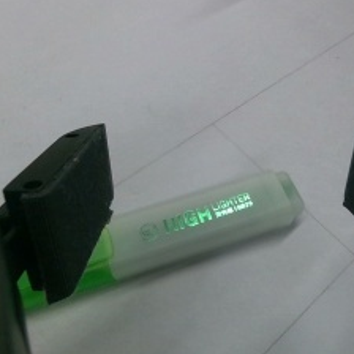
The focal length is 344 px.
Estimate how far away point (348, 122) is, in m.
0.18
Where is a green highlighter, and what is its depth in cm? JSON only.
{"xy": [204, 223], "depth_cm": 13.5}
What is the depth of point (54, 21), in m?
0.22
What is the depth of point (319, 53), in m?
0.21
